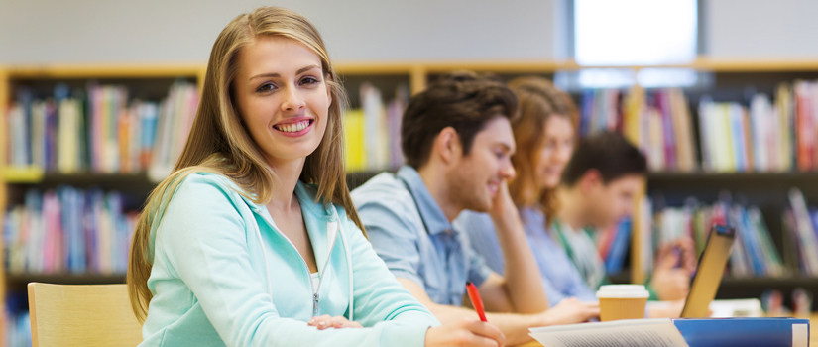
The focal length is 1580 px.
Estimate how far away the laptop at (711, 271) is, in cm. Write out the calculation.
Edge pixels: (726, 225), (692, 318)
True size ≈ 21.5 cm
Apparent size = √((726 − 692)² + (318 − 225)²) = 99 px
Depth = focal length × true size ÷ apparent size = 1580 × 21.5 ÷ 99 = 343.1 cm
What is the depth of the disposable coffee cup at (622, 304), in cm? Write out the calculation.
Edge pixels: (596, 296), (649, 296)
True size ≈ 11.2 cm
Apparent size = 649 − 596 = 53 px
Depth = focal length × true size ÷ apparent size = 1580 × 11.2 ÷ 53 = 333.9 cm
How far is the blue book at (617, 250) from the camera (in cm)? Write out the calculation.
Edge pixels: (630, 218), (609, 275)
True size ≈ 19.6 cm
Apparent size = √((630 − 609)² + (275 − 218)²) = 61 px
Depth = focal length × true size ÷ apparent size = 1580 × 19.6 ÷ 61 = 507.7 cm
